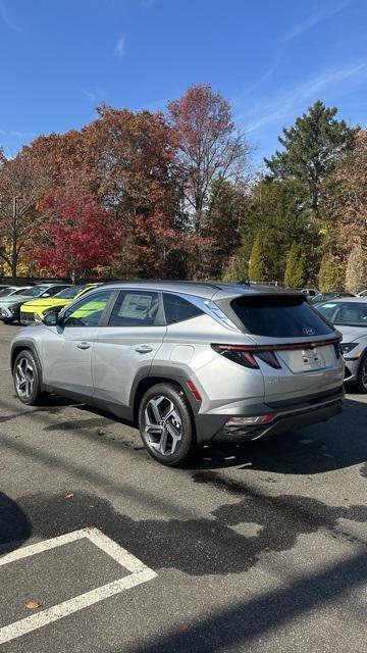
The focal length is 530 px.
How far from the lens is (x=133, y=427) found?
5.91m

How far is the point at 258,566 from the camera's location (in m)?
3.17

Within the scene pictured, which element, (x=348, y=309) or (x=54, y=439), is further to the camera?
(x=348, y=309)

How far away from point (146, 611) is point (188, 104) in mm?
41276

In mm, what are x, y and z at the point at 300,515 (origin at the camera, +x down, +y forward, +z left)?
(1367, 3865, -844)

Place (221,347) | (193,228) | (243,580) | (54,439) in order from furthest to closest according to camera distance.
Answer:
(193,228), (54,439), (221,347), (243,580)

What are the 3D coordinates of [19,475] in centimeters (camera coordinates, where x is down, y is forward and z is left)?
(126, 451, 138)

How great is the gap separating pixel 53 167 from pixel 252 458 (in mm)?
40032

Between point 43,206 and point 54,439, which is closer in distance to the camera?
point 54,439

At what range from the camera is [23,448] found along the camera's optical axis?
5.21 m

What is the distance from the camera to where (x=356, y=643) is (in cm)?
252

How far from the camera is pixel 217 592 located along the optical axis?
290cm

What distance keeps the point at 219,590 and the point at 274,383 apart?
174 centimetres

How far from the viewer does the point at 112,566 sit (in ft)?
10.3

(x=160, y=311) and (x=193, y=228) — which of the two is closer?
(x=160, y=311)

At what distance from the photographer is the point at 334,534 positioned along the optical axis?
360 centimetres

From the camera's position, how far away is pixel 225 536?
352 centimetres

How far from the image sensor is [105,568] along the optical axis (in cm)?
311

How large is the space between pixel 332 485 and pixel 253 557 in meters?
1.43

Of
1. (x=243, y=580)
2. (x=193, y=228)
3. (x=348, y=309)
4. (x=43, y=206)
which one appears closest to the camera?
(x=243, y=580)

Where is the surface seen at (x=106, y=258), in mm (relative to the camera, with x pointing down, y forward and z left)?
(-4223, 33312, 4795)

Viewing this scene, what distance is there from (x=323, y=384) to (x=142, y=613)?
2.65 m

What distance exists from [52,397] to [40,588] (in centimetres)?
429
